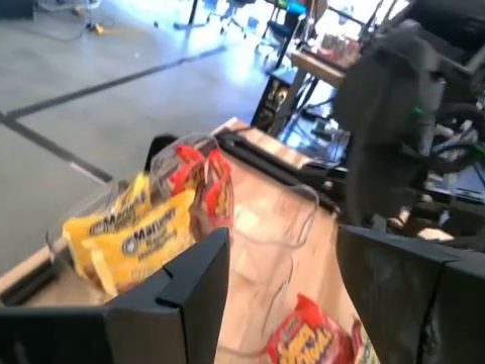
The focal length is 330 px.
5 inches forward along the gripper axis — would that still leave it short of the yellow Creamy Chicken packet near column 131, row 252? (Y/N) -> Y
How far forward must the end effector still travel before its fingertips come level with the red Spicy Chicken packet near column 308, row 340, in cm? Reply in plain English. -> In the pointing direction, the distance still to close between the jaws and the red Spicy Chicken packet near column 308, row 340 is 23.3 centimetres.
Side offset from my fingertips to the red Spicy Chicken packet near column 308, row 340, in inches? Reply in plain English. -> I need to move sideways to line up with the red Spicy Chicken packet near column 308, row 340, and the move is 2.4 inches to the right.
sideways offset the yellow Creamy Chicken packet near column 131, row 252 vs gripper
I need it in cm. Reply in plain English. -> The lateral move that lines the hand up with the yellow Creamy Chicken packet near column 131, row 252 is 14.7 centimetres to the left.
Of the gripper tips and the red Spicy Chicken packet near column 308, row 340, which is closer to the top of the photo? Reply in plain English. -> The gripper tips are closer to the top edge than the red Spicy Chicken packet near column 308, row 340.
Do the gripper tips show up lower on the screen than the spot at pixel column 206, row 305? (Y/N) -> N.
